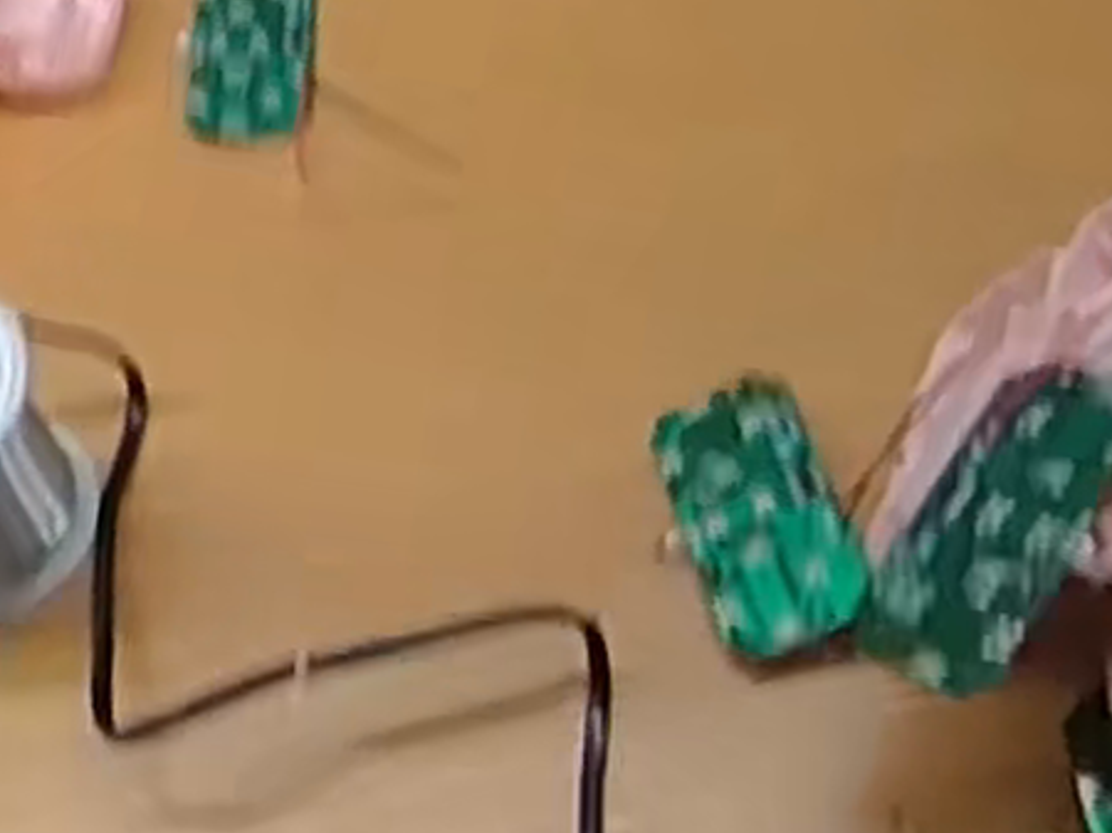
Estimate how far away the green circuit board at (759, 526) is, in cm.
46.4
